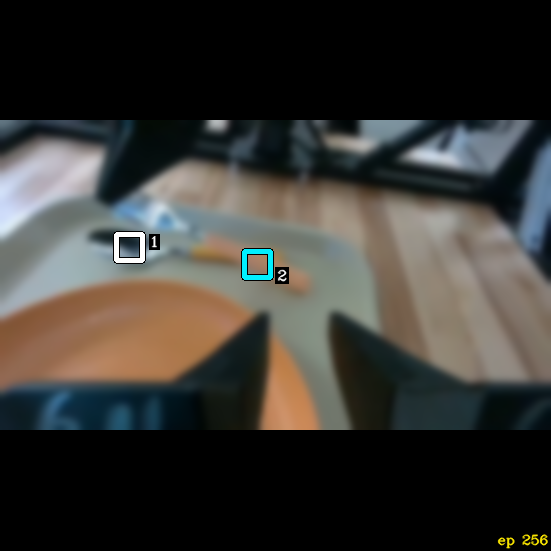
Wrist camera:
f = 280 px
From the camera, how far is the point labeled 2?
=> ~11.5 in
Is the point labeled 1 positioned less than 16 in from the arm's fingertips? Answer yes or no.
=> yes
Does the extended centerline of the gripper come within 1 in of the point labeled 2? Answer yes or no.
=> no
